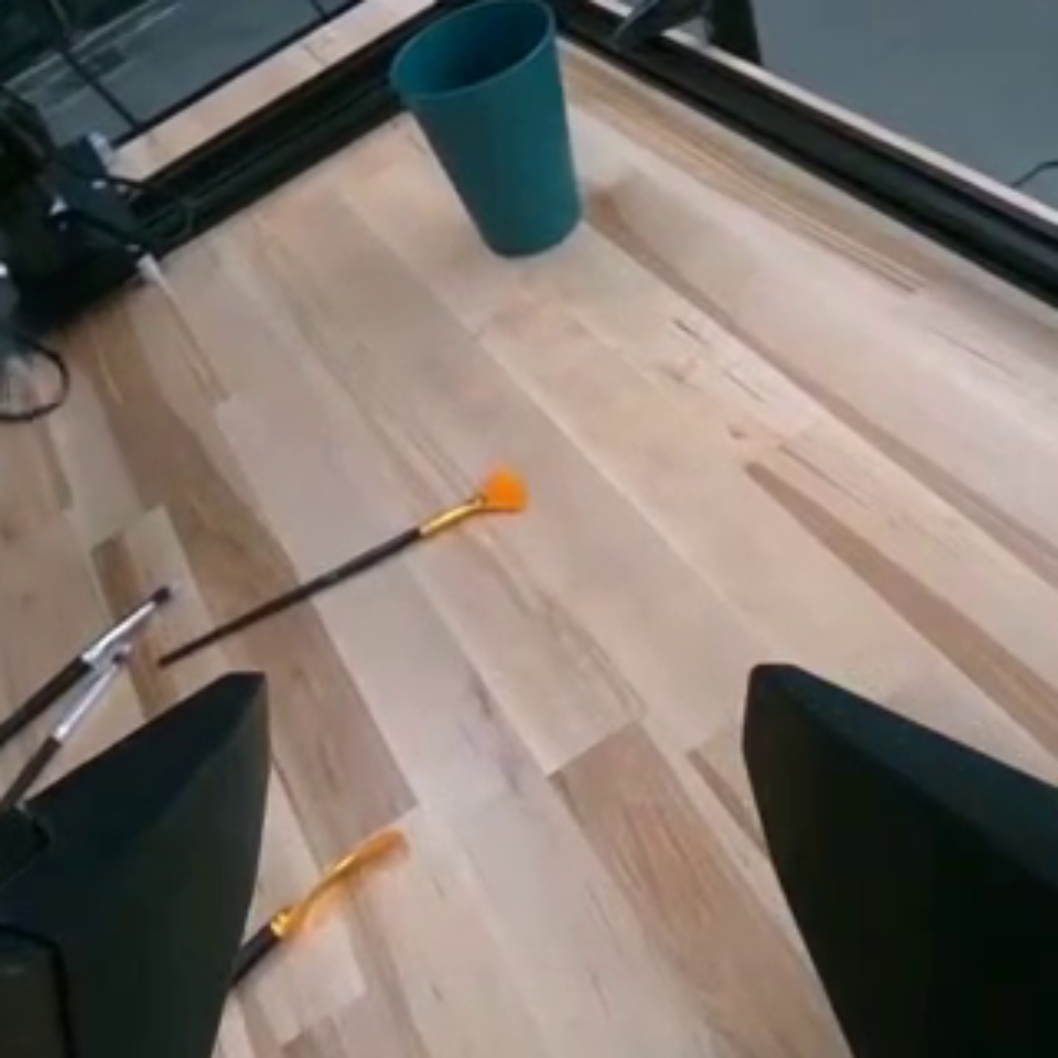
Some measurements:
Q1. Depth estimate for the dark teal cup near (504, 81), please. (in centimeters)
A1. Roughly 48.5cm

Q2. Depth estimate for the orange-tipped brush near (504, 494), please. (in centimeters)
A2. Roughly 46.9cm

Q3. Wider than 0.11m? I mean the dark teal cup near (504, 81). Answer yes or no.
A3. No

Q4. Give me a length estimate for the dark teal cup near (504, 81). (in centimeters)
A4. Roughly 12.3cm

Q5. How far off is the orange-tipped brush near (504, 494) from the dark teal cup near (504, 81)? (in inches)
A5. Roughly 7.4in

